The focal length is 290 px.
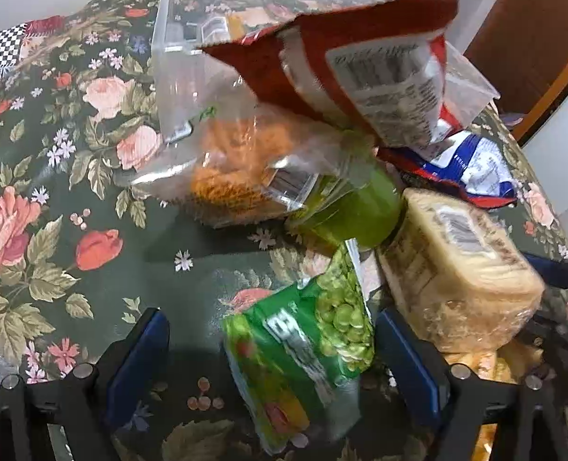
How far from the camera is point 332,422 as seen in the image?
9.8 cm

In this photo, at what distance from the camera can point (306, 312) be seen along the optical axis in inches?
3.93

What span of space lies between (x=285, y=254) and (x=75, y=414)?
11.1 cm

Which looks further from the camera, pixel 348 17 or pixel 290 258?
pixel 290 258

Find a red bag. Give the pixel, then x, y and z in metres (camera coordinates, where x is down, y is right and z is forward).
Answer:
[347, 71], at (-0.053, 0.022, 0.084)

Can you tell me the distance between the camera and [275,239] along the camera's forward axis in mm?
142

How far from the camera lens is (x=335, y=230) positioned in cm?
12.8

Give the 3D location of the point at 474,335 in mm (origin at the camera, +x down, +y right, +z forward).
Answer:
(39, 72, 87)

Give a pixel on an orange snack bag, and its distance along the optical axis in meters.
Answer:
(235,174), 0.103 meters

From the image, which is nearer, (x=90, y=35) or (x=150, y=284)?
(x=150, y=284)

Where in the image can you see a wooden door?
[554, 24]

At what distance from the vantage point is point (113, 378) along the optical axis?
63 mm

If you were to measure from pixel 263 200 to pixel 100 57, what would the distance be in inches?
8.71

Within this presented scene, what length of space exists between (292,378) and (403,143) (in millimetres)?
115

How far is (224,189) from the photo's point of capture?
0.102m

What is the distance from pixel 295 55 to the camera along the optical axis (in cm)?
8.5

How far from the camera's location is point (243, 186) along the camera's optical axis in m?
0.104

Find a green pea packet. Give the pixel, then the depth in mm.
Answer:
(305, 352), 96 mm

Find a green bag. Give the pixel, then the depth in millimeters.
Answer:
(357,211), 120 millimeters

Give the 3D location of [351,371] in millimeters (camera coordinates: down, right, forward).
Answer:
(53, 26, 97)

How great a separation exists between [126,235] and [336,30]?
13.3 centimetres

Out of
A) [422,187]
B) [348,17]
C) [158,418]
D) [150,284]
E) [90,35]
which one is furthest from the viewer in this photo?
[90,35]
